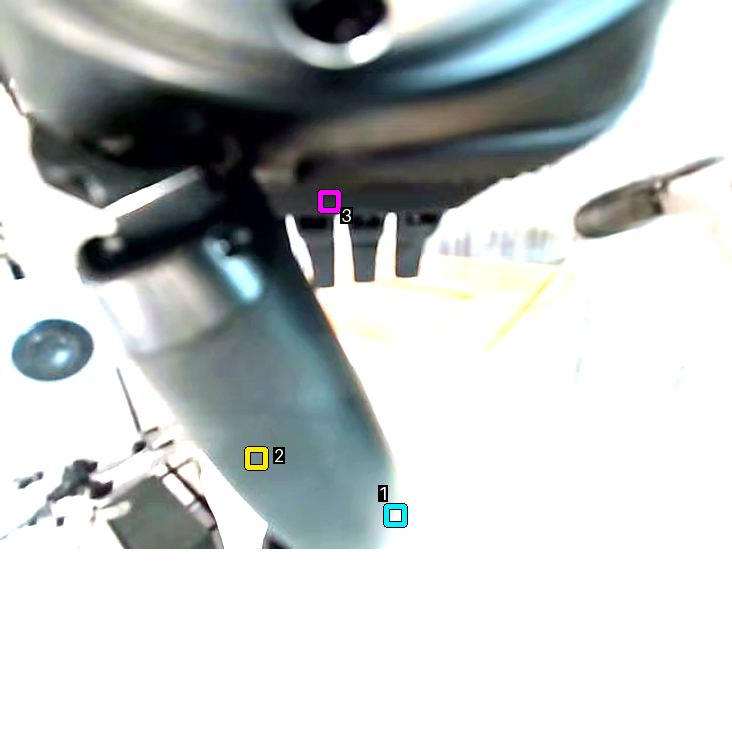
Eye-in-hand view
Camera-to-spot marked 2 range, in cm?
Approximately 6.2 cm
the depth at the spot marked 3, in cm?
Approximately 8.1 cm
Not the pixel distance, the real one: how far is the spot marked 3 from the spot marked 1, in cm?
Approximately 7.4 cm
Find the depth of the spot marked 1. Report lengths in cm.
Approximately 8.0 cm
